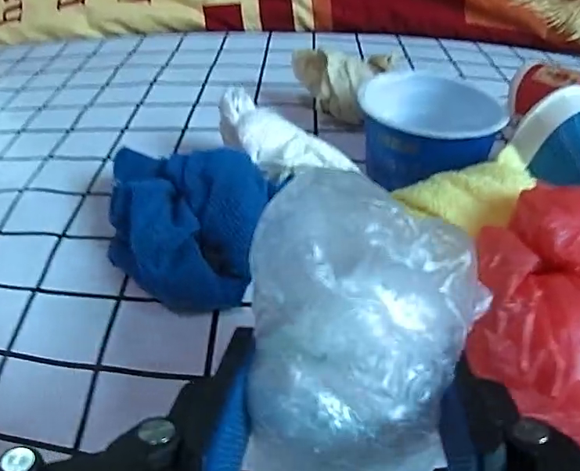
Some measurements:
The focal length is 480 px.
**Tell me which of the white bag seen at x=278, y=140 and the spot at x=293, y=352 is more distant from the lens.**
The white bag seen at x=278, y=140

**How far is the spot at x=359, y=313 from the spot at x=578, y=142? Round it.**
About 0.18m

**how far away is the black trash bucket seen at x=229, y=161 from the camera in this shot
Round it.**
Black trash bucket not found

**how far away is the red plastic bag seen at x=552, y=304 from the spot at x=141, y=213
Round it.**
About 0.16m

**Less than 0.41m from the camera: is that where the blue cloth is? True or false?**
True

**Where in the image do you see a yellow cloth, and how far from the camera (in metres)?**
x=473, y=191, 0.18m

